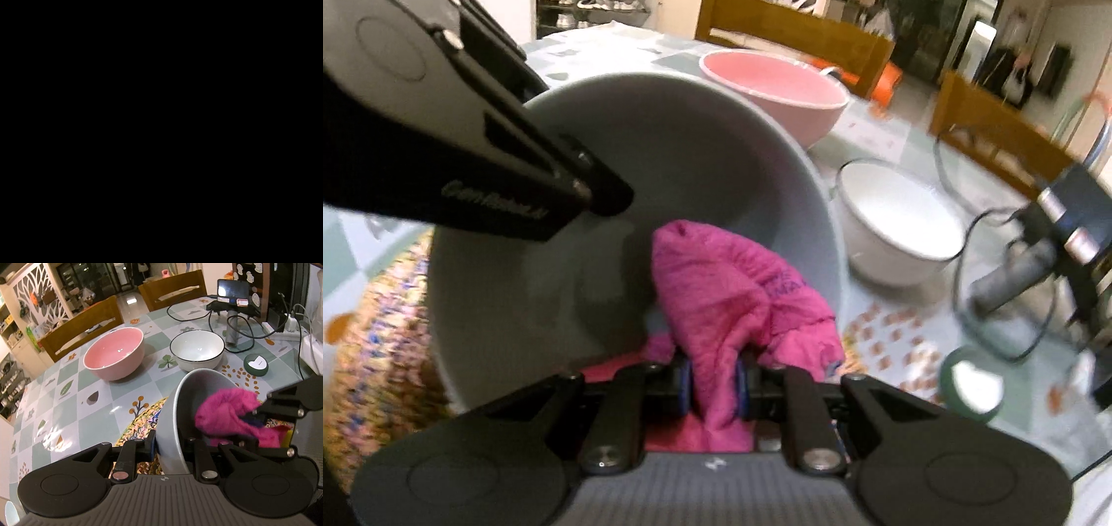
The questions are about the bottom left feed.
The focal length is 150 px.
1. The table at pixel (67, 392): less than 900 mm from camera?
Yes
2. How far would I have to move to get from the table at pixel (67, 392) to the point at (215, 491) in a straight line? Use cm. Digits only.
47.1
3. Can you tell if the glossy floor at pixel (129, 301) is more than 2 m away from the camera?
Yes
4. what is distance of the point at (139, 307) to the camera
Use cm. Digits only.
283.3
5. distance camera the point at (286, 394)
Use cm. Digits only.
12.6
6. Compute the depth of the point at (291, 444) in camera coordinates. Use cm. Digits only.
9.3
